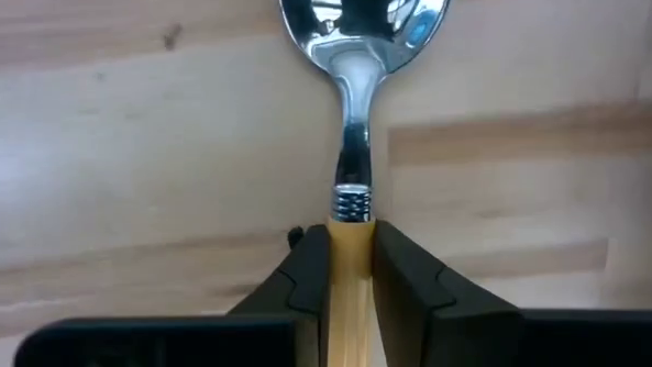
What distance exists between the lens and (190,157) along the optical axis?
99mm

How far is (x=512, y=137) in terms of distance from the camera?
10.3 centimetres

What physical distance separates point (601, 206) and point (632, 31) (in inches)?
1.95

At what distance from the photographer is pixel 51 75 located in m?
0.092

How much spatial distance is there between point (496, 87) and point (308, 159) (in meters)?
0.055

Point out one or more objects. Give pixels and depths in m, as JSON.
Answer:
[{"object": "yellow handle", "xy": [351, 304], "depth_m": 0.099}, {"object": "silver bowl", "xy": [364, 12], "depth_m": 0.089}]

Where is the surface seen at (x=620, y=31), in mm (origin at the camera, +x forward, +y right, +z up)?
(96, 79, 41)

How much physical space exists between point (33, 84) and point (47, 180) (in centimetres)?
2.6

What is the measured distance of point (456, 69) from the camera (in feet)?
0.317

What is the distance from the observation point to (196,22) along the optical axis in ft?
0.296

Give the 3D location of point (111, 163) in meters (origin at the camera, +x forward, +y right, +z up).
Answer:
(0.099, -0.060, 0.006)

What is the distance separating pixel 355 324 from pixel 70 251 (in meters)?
0.086

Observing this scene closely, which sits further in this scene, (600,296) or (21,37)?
(600,296)

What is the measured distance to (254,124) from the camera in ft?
0.321

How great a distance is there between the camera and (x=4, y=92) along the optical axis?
3.63 inches

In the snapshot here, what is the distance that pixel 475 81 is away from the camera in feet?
0.321

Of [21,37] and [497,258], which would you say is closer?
[21,37]

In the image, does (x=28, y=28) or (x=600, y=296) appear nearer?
(x=28, y=28)
